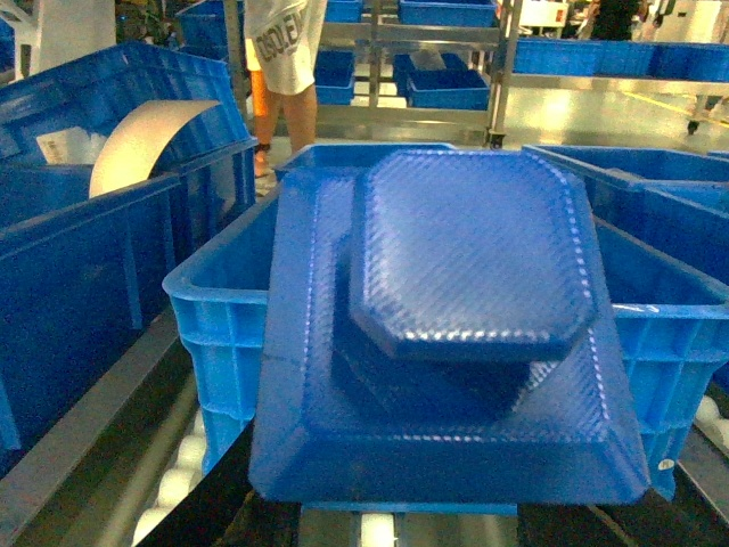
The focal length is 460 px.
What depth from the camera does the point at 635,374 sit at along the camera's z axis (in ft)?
0.85

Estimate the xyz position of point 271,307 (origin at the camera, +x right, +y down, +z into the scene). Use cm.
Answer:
(-1.4, 0.3, 6.4)

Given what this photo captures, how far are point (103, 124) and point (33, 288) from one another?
1.252 ft

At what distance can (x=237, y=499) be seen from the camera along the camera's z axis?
0.07 m

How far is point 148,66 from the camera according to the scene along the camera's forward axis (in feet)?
2.09

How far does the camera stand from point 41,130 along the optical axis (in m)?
0.63

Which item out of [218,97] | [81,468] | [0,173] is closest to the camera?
[81,468]

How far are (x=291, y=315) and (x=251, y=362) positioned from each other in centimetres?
20.4

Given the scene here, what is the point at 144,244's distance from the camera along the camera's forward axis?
1.729 ft

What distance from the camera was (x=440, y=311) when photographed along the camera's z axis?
0.06m

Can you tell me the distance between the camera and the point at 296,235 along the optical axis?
0.218 feet

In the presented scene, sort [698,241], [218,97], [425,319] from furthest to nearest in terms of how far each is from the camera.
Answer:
1. [218,97]
2. [698,241]
3. [425,319]

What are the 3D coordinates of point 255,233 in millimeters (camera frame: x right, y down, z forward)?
(-104, -46, 401)

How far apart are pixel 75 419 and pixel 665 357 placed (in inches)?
16.43

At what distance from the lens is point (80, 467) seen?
32.4cm

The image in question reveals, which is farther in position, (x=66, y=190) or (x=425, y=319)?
(x=66, y=190)

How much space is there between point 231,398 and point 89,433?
0.538 ft

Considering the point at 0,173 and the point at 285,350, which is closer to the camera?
the point at 285,350

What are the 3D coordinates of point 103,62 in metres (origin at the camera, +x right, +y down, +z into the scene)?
(-0.359, -0.295, 0.604)

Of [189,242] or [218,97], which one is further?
[218,97]

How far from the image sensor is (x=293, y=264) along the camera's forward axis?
0.07 m

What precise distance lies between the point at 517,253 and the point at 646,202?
634 millimetres

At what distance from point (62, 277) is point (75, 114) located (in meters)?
0.36
